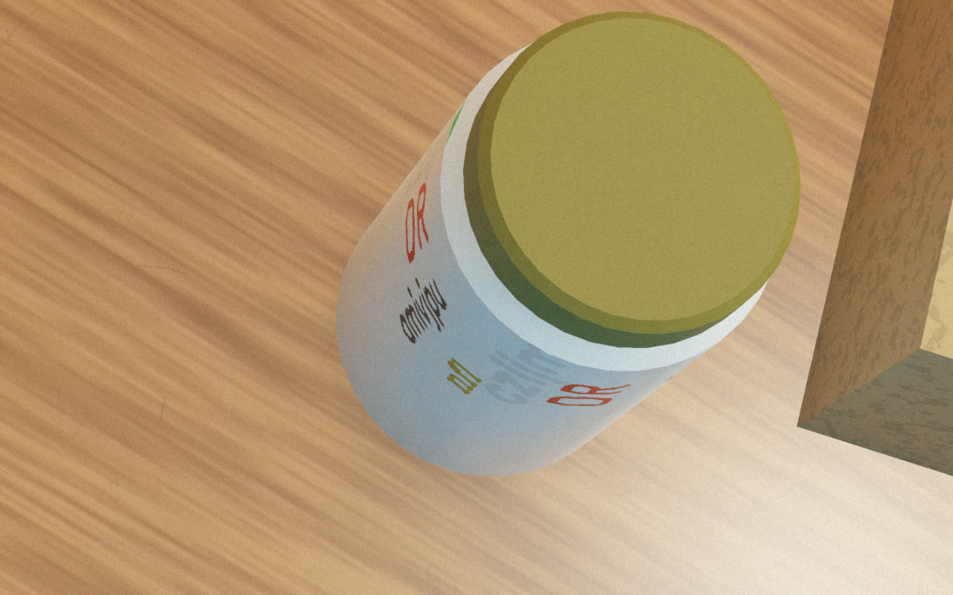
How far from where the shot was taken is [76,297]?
2.192 ft

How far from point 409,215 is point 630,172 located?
0.185 feet

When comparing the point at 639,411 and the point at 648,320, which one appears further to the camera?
the point at 639,411

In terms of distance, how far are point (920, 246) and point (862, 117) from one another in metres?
0.08

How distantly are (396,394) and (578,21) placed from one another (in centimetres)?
10.8

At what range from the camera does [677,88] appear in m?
0.57

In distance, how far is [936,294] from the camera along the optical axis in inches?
24.91

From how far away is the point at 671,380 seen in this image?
0.69 m

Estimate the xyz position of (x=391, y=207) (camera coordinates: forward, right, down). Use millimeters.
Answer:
(632, -17, -18)

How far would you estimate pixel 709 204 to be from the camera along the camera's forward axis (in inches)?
22.43

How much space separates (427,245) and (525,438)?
0.06m

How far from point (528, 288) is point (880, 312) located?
12.7 centimetres

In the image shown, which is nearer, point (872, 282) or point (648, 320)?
point (648, 320)

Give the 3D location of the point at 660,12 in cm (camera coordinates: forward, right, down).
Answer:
(71.7, 4.2, -6.5)

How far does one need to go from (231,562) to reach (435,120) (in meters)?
0.11

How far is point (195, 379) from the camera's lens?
0.67 m

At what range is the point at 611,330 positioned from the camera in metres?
0.56

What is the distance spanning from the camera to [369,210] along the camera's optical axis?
689 mm

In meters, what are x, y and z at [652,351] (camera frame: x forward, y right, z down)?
(0.579, 0.032, 0.010)

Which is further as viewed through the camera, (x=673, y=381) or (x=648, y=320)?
(x=673, y=381)

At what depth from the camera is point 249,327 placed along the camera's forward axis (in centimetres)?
67.5
